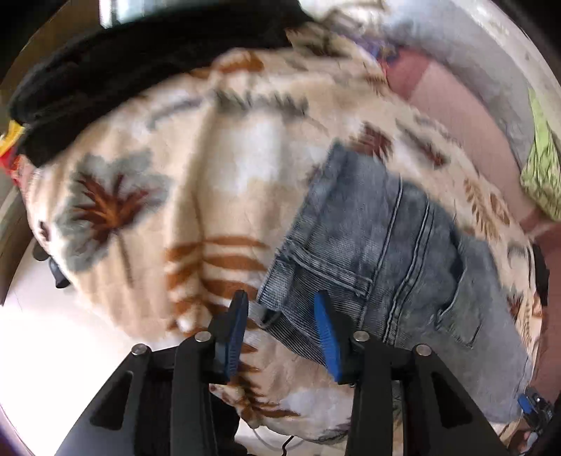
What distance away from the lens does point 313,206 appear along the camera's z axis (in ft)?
0.56

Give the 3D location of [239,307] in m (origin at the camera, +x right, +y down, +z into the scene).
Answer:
(-0.019, 0.031, 0.097)

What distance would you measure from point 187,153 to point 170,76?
17.8 centimetres

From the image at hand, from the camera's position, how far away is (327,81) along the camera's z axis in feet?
0.79

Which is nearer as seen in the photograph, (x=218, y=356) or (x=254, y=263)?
(x=218, y=356)

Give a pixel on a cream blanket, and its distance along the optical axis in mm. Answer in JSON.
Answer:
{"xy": [217, 168], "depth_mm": 177}

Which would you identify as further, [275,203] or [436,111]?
[436,111]

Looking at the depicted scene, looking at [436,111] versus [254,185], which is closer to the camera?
[254,185]

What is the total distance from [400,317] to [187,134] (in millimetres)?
251

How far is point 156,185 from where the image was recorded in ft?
0.50

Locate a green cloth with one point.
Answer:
(541,168)

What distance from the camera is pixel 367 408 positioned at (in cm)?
4.3

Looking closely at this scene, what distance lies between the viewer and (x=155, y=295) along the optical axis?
12.9 centimetres

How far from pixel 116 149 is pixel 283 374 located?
253 millimetres

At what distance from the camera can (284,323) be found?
0.14 meters

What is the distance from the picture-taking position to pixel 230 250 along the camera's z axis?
0.503 feet

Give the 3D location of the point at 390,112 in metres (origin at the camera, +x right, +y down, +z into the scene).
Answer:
(0.221, -0.257, 0.334)

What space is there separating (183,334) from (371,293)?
0.14m

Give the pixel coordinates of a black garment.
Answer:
[140, 70]

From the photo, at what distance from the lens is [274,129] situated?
0.688 feet
